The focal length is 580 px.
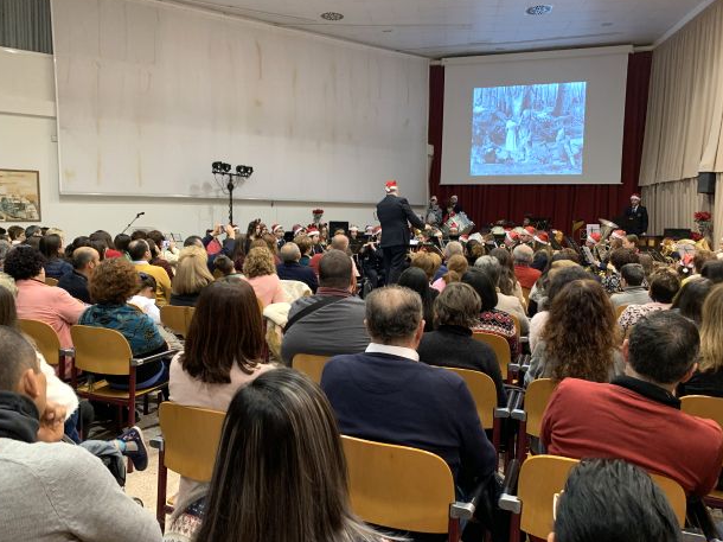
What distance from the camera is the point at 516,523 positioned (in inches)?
74.7

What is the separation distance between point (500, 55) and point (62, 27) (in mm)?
9638

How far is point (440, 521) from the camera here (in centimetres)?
179

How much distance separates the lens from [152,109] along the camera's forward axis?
1094cm

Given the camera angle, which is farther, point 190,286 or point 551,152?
point 551,152

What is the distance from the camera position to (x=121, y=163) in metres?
10.6

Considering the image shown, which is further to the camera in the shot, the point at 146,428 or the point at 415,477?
the point at 146,428

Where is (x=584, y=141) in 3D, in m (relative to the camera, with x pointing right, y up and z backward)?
(5.25, 3.04, -13.53)

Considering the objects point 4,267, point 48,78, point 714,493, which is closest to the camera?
point 714,493

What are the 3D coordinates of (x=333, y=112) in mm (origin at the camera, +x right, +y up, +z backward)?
(-656, 3738, -13553)

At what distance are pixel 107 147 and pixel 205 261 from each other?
717cm

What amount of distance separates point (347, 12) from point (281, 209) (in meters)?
4.30

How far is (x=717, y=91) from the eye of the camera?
33.2 ft

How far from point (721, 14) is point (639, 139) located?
12.8ft

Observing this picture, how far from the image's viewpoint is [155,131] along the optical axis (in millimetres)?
11026

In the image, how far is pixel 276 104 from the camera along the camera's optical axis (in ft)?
41.4

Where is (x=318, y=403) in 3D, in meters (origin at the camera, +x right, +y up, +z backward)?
(-0.07, -0.21, -0.93)

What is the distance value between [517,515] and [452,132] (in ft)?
44.7

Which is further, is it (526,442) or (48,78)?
(48,78)

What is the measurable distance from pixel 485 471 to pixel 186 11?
11.5 metres

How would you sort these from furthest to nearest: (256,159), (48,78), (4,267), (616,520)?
(256,159)
(48,78)
(4,267)
(616,520)

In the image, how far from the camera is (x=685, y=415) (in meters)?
1.76

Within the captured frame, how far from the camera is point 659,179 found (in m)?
12.8
